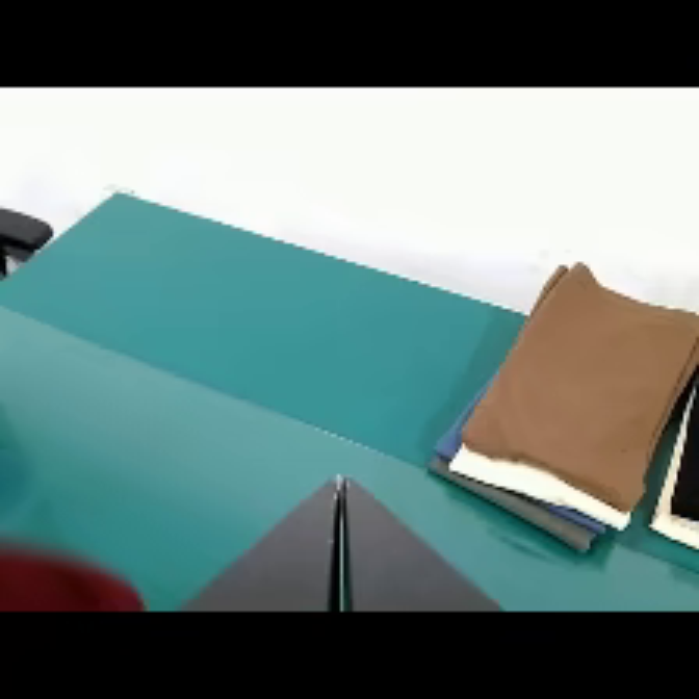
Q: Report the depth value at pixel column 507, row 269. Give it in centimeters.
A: It's about 110.2 centimeters away.
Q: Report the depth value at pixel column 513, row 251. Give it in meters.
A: 1.079 meters.
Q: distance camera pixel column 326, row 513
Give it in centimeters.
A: I'd say 14.5 centimeters.
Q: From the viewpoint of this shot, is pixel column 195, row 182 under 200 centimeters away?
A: yes
